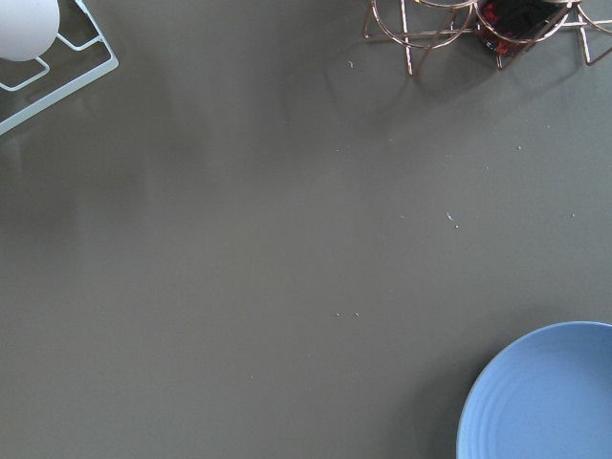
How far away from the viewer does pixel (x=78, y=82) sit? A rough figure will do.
Roughly 0.42m from the viewpoint.
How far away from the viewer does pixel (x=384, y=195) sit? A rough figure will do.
Roughly 0.42m from the viewpoint.
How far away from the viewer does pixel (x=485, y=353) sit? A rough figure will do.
Roughly 0.41m from the viewpoint.
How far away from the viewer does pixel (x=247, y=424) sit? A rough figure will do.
Roughly 0.40m from the viewpoint.
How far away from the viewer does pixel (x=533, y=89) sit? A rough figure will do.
Roughly 0.43m from the viewpoint.
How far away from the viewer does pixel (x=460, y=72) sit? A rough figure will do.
Roughly 0.43m from the viewpoint.
